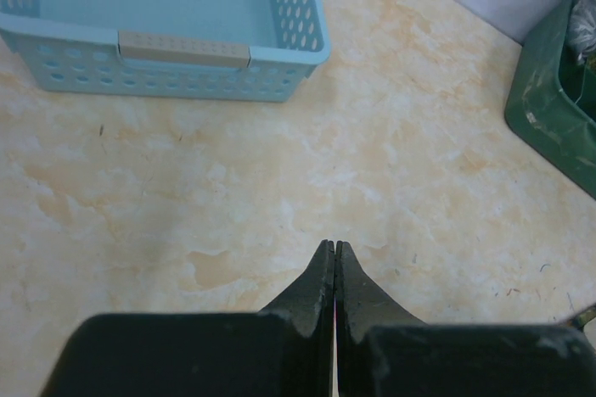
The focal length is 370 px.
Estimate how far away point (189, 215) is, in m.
0.284
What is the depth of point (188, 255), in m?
0.275
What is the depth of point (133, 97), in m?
0.293
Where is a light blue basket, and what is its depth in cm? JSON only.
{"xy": [177, 48], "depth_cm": 23.0}
